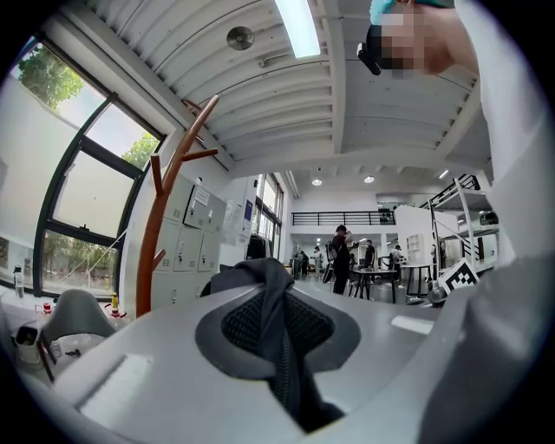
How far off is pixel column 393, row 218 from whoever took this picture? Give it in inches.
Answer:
Roughly 219.1 inches from the viewpoint.
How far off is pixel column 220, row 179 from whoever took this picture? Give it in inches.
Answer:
Roughly 87.4 inches from the viewpoint.
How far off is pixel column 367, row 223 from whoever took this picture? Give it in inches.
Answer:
Roughly 229.8 inches from the viewpoint.
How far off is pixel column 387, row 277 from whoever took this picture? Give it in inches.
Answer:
Roughly 180.7 inches from the viewpoint.
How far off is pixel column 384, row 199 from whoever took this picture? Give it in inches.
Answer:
Roughly 228.7 inches from the viewpoint.
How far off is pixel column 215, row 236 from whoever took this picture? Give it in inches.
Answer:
Roughly 59.4 inches from the viewpoint.
